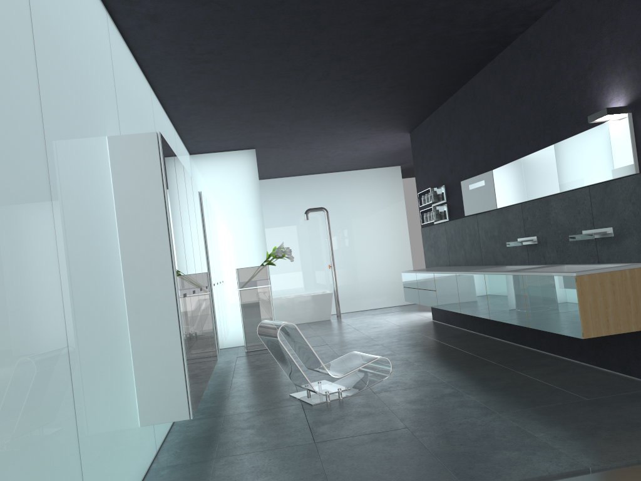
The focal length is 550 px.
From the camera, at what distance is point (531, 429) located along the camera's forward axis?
4140 millimetres

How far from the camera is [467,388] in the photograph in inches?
218

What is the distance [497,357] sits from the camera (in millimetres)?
6862

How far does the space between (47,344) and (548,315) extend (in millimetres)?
4269

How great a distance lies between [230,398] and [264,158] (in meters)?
6.67

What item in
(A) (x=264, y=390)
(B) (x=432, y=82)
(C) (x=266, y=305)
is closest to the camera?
(A) (x=264, y=390)

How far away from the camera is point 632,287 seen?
472cm

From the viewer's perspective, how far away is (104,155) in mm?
4078

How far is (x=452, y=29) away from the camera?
20.0 ft

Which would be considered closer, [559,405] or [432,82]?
[559,405]

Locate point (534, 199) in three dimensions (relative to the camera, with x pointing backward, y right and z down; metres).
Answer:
(-6.59, 2.55, -0.63)

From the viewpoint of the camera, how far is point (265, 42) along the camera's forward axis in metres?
5.84

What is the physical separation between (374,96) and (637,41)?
410cm

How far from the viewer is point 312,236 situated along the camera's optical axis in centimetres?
1476

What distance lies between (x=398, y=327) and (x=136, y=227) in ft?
23.7

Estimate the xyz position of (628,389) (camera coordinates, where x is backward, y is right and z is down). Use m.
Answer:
(-4.85, 2.69, 1.20)

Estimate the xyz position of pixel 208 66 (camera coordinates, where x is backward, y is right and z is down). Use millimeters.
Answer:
(-6311, -1278, -2113)

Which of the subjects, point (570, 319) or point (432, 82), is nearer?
point (570, 319)

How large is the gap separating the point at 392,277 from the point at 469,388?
9.48 meters

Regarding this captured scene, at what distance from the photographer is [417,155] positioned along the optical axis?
10875 mm

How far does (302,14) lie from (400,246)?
1024 cm

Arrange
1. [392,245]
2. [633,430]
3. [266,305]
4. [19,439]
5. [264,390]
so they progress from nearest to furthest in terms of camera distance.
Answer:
1. [19,439]
2. [633,430]
3. [264,390]
4. [266,305]
5. [392,245]

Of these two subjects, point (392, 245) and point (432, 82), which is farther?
point (392, 245)
